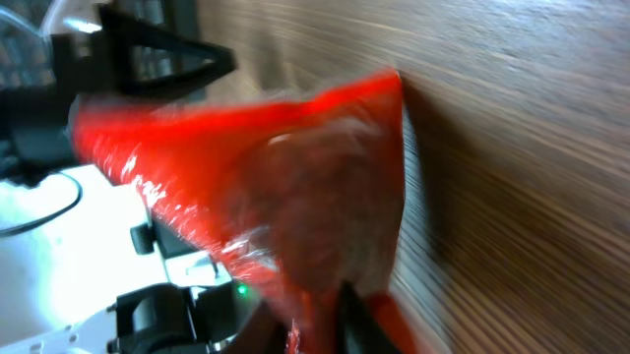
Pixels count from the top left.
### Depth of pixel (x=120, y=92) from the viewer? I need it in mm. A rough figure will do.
Along the camera's viewing axis, pixel (x=120, y=92) is 166 mm out.

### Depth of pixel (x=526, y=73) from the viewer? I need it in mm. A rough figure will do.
Along the camera's viewing axis, pixel (x=526, y=73) is 89 mm out.

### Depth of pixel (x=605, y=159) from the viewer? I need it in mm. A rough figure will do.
Along the camera's viewing axis, pixel (x=605, y=159) is 78 mm out.

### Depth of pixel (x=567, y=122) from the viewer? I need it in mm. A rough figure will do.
Along the camera's viewing axis, pixel (x=567, y=122) is 83 mm out.

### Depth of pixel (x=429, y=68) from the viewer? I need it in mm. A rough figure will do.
Along the camera's viewing axis, pixel (x=429, y=68) is 117 mm out.

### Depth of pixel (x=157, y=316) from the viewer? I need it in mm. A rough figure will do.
Along the camera's viewing axis, pixel (x=157, y=316) is 325 mm out.

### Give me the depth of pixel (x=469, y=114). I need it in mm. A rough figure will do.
The distance between the camera and pixel (x=469, y=114) comes out to 107 mm.

